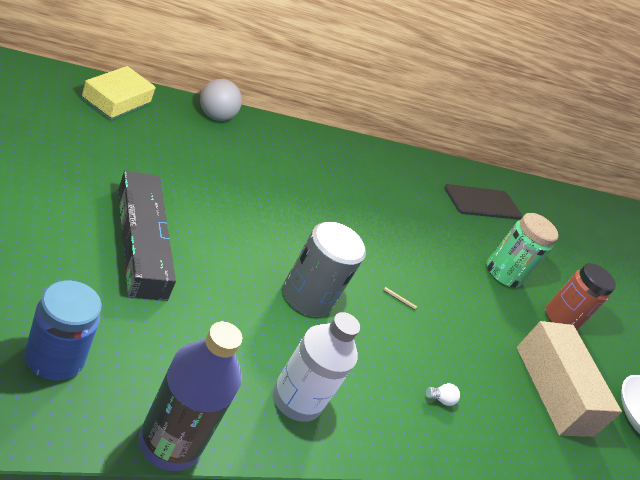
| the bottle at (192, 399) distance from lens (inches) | 26.7 |
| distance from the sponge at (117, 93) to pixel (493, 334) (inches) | 26.0 |
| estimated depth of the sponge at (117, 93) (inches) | 43.7 |
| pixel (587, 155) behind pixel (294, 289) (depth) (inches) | 23.2 |
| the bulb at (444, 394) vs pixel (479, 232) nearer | bulb at (444, 394) |
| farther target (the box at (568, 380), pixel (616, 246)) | pixel (616, 246) |
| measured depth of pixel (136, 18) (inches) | 45.5 |
